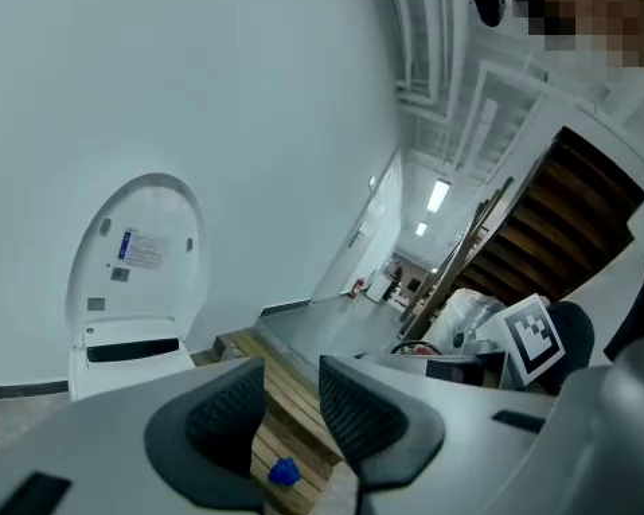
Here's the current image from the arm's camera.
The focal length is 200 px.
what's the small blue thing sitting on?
wooden slats
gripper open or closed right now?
open
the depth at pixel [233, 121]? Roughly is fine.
59 centimetres or so.
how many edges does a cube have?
A cube has 12 edges.
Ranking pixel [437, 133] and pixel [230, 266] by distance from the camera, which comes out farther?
Pixel [437, 133] is deeper.
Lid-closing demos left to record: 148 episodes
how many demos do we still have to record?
148 episodes
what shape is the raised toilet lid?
oval
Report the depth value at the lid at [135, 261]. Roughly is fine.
The lid at [135, 261] sits about 44 centimetres away.
